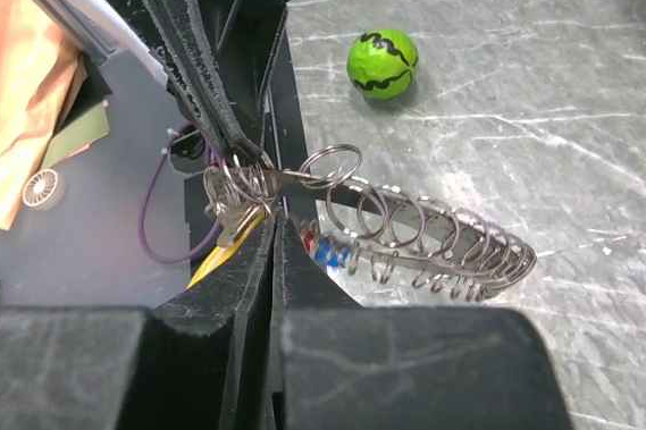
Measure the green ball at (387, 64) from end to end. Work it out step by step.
True span ≈ 7.9 cm
Edge pixels: (347, 59), (417, 68)
Span in the image = √((417 − 347)² + (68 − 59)²) = 71 px
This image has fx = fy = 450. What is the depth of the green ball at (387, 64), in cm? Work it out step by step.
Depth = focal length × true span ÷ span in the image = 450 × 7.9 ÷ 71 = 50.1 cm
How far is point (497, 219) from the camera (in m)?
0.439
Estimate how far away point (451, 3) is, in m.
0.600
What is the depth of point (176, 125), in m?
0.645
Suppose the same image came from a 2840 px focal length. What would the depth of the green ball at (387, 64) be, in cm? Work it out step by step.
Depth = focal length × true span ÷ span in the image = 2840 × 7.9 ÷ 71 = 316.0 cm
